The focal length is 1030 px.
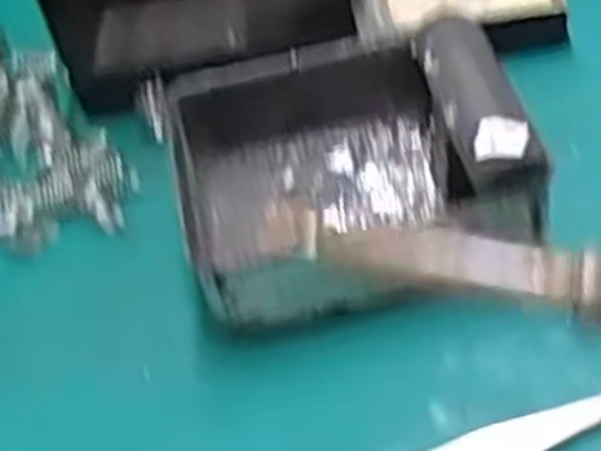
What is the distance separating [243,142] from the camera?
12.54 inches

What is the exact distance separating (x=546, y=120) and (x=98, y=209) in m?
0.192

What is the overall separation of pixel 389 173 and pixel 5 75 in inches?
5.48

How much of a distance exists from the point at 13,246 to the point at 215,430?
9.5 cm

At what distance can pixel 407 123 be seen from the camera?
0.313 meters

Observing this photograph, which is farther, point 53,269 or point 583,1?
point 583,1

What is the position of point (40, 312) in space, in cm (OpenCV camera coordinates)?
(-7.0, 2.4, 29.1)

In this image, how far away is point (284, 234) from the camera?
29.1 cm

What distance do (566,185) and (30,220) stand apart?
22.1 centimetres

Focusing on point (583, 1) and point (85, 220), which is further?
point (583, 1)

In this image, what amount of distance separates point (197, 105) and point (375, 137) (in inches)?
2.09

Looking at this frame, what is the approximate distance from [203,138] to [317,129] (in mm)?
34

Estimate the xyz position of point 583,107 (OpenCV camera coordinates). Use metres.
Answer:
(0.114, -0.048, 0.410)

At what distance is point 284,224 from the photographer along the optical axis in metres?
0.294

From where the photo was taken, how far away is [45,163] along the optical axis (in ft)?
1.067

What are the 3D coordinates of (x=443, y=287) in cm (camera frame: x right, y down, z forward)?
(3.8, 1.6, 26.8)

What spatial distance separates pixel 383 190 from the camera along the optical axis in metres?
0.298

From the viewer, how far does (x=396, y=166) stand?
30.4cm

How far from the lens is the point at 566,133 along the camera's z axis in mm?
416

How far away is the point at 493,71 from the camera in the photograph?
275 mm
